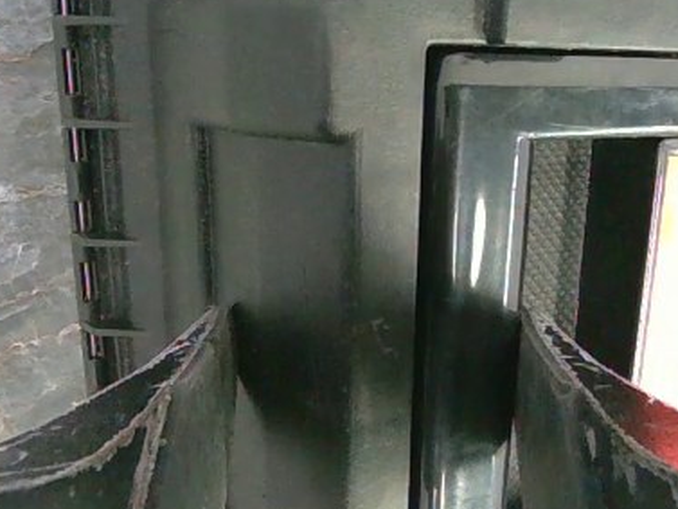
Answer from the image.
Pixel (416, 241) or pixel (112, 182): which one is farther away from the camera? Pixel (112, 182).
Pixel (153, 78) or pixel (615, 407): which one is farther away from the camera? Pixel (153, 78).
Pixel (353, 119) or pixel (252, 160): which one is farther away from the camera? Pixel (252, 160).
